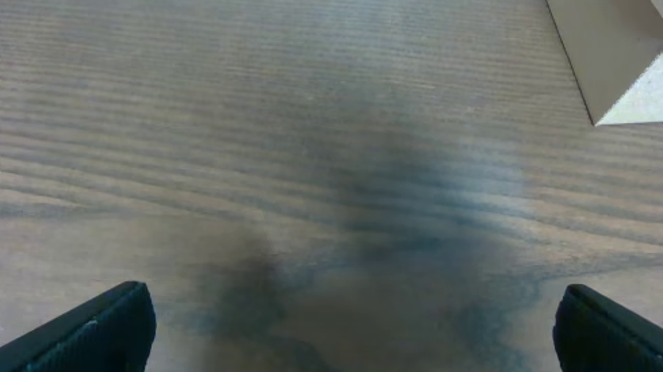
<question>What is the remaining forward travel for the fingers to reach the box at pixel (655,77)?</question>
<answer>4.1 in.</answer>
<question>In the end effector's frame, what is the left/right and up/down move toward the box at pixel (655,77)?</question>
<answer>Right 4.9 in; up 0.8 in.</answer>
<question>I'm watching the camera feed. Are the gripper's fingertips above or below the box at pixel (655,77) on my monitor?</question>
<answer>Below.</answer>
